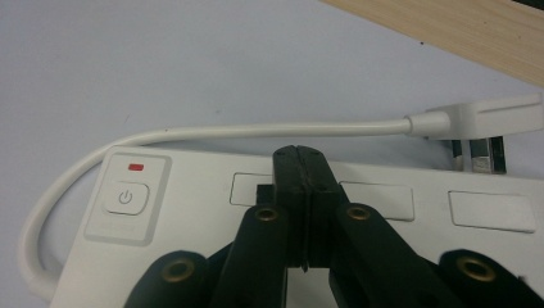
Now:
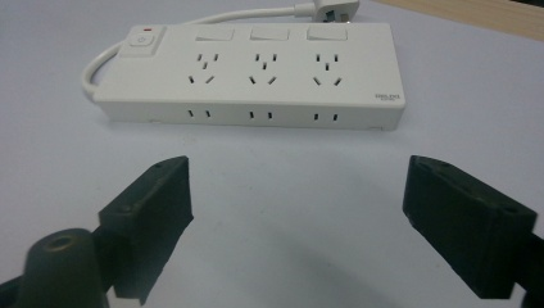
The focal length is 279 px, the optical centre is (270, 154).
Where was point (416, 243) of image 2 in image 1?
out of view
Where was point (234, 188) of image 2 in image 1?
out of view
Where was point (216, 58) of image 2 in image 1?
hidden
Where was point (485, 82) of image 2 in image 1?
out of view
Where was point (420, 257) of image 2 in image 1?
out of view
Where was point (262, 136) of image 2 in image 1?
out of view
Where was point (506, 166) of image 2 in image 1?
out of view
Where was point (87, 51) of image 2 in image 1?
[35, 165]
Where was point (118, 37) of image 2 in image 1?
[87, 133]
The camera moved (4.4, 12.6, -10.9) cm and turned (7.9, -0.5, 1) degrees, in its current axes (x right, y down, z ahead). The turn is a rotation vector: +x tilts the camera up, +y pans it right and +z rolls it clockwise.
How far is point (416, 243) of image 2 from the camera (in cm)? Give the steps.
In image 1: out of view, so can't triangulate
Estimated depth ≈ 15.1 cm
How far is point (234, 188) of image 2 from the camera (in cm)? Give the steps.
In image 1: out of view, so can't triangulate
Estimated depth ≈ 17.5 cm
